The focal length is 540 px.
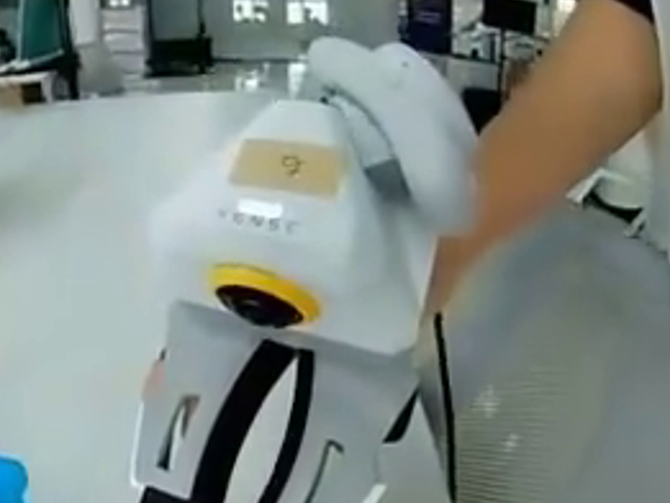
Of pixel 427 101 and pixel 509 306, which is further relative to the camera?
pixel 509 306

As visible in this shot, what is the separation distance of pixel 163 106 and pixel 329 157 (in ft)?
4.854

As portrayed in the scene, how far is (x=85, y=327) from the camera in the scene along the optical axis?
406 millimetres

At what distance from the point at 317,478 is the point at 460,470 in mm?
198

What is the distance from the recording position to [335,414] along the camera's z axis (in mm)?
163

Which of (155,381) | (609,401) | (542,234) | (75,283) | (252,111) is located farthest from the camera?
(252,111)

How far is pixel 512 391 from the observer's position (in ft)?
1.086

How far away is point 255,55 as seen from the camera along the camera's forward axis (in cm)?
563.2

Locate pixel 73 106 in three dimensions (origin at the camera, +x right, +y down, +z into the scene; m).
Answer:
(-0.793, -0.485, 1.537)

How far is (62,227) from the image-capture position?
60.3 cm

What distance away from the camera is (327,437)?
6.31 inches

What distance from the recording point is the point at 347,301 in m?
0.127

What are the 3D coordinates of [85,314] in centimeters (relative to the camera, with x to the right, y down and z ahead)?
(-21.1, 5.2, 42.5)

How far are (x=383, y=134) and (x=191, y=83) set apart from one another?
581.2cm

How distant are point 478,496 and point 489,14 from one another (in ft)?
17.333

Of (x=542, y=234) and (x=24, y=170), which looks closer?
(x=542, y=234)

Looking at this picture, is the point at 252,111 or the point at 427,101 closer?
the point at 427,101

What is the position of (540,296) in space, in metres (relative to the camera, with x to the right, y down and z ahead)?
(0.135, 0.024, 0.336)

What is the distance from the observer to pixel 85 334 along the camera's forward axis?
0.396 m

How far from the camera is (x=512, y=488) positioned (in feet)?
0.964

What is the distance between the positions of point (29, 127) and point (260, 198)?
1.375m

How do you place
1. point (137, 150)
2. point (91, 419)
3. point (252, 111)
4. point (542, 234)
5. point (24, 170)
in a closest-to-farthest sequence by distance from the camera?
point (91, 419)
point (542, 234)
point (24, 170)
point (137, 150)
point (252, 111)

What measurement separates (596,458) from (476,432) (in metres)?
0.091
